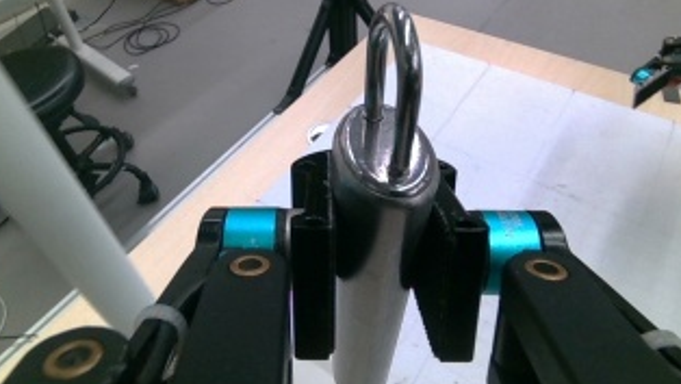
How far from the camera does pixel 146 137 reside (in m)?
1.600

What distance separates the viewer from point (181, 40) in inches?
78.16

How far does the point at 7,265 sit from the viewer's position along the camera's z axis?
1287mm

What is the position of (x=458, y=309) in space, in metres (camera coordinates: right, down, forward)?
(0.021, 0.021, 0.086)

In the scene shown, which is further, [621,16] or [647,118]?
[621,16]

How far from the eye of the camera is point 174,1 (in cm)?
217.5

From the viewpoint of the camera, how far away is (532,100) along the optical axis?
0.666m

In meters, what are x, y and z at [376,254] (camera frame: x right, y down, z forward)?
(0.007, 0.012, 0.091)

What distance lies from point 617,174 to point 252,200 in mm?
441

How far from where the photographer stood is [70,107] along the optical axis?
3.706ft

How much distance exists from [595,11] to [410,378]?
2.003 m

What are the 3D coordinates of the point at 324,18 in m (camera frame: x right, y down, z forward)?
(-0.057, -0.592, 1.575)

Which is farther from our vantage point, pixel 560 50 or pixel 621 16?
pixel 621 16

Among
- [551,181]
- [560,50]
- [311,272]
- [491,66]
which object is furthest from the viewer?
[560,50]

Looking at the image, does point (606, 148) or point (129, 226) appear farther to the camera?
point (129, 226)

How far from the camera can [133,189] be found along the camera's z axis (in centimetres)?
144.3

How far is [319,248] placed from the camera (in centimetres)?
8.1

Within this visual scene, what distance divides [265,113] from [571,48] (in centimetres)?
117.4

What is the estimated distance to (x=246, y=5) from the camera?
2141mm

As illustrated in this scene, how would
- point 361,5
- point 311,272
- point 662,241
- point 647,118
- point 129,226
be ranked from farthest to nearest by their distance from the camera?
1. point 361,5
2. point 129,226
3. point 647,118
4. point 662,241
5. point 311,272

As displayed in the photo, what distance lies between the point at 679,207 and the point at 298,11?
1.837 meters

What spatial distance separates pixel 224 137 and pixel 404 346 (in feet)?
4.105

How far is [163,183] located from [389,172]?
4.883ft
